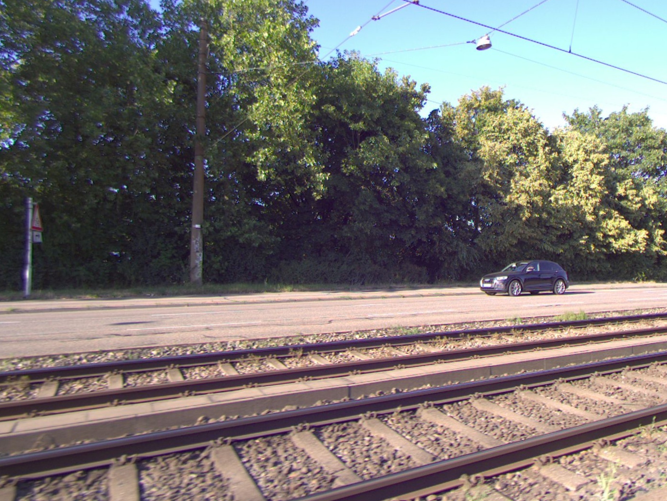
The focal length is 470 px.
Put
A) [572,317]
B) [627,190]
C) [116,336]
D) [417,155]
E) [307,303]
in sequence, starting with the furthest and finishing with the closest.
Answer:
[627,190]
[417,155]
[307,303]
[572,317]
[116,336]

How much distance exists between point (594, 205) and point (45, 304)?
3124 centimetres

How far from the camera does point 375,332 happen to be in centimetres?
874

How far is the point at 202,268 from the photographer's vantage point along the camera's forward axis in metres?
23.6

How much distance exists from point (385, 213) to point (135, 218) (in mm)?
11860

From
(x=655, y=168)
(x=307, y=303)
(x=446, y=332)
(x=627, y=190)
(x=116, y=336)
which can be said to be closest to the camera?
(x=446, y=332)

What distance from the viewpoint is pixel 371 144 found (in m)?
23.4

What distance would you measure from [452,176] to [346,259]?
10.4 meters

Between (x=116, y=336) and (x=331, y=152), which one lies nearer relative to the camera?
(x=116, y=336)

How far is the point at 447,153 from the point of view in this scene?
31.3 metres

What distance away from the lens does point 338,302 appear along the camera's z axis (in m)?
16.6

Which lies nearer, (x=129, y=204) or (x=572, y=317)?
(x=572, y=317)

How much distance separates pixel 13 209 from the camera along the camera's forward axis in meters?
19.4

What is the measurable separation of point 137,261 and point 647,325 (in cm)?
2075

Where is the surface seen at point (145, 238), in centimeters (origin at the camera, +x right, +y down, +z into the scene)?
(-848, -51, 2276)

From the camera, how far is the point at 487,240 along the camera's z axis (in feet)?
90.8

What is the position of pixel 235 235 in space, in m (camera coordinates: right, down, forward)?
(-4.46, -0.68, 22.66)

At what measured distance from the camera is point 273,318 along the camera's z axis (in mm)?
11797

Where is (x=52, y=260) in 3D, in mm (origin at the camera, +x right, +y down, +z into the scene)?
(-11939, 388, 21835)

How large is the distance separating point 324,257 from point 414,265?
538 centimetres

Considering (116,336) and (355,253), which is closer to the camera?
(116,336)

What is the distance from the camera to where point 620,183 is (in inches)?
1266

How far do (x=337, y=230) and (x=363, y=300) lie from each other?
908cm
